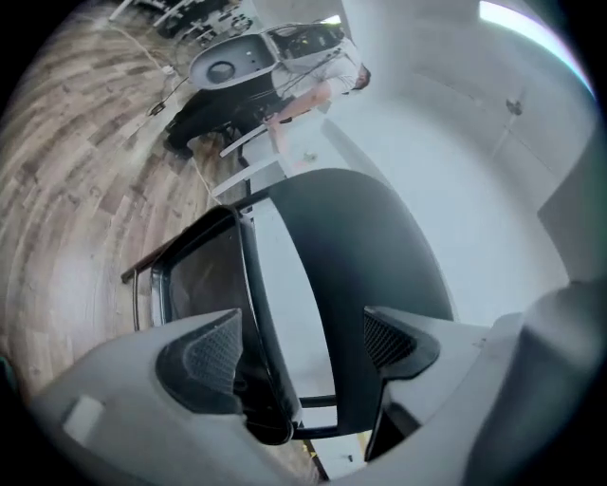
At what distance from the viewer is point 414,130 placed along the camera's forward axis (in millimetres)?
1179

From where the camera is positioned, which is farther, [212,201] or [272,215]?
[272,215]

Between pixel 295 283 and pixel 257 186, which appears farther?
pixel 257 186

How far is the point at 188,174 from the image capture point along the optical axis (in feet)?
3.17

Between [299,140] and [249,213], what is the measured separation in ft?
4.54

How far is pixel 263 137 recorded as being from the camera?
205.5 centimetres

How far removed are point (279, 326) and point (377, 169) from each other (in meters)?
1.71

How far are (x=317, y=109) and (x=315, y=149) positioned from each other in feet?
3.02

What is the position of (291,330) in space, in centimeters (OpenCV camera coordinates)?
(-9.2, 77.6, 111.2)

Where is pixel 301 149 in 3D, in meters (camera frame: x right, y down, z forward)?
(-0.017, -1.308, 1.846)

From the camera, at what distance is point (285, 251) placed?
4.555 feet

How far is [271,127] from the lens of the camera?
3.892ft

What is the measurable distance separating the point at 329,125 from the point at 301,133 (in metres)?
0.44

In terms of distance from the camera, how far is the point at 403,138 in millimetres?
1197

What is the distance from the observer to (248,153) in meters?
2.03

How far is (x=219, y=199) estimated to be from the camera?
4.271 ft

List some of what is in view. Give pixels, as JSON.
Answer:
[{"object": "backrest", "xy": [370, 257]}]
